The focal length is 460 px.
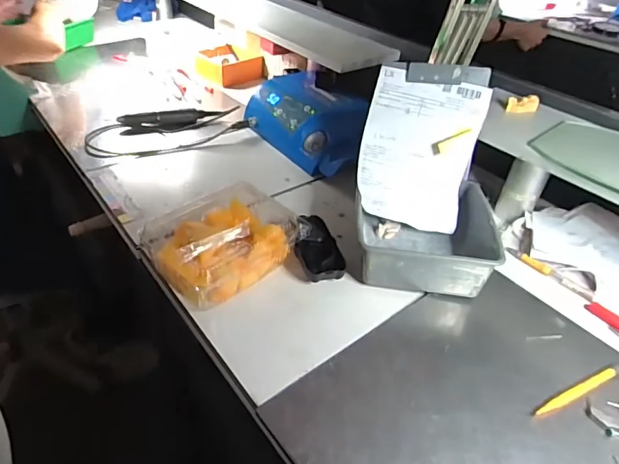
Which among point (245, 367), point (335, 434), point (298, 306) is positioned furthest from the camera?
point (298, 306)

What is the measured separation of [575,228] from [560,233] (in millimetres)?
25

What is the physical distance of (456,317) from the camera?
0.545 m

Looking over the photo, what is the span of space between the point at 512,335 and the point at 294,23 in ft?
2.148

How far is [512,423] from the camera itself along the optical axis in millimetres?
446

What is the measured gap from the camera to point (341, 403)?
443 mm

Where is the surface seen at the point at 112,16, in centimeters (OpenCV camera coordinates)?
(-60.6, -66.3, 134.2)

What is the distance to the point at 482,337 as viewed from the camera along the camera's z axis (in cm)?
52.6

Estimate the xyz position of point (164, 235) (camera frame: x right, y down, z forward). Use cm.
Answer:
(-17.2, 0.4, 53.0)

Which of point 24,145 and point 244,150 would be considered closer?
point 244,150

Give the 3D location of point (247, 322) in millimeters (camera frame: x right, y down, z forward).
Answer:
(-71, 102, 516)

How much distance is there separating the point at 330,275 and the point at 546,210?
1.149ft

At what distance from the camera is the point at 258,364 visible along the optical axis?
1.560 feet

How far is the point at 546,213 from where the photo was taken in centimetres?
68.4

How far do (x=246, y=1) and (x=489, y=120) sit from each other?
2.577ft

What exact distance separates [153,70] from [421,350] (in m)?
0.873

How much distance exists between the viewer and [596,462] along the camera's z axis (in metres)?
0.427

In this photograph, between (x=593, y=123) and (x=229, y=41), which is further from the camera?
(x=229, y=41)

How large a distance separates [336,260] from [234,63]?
2.117 ft

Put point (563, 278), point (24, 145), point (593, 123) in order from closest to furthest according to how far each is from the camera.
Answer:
point (563, 278), point (593, 123), point (24, 145)

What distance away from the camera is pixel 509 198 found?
0.685 metres

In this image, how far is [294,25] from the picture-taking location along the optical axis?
860 millimetres

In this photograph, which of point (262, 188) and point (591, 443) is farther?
point (262, 188)
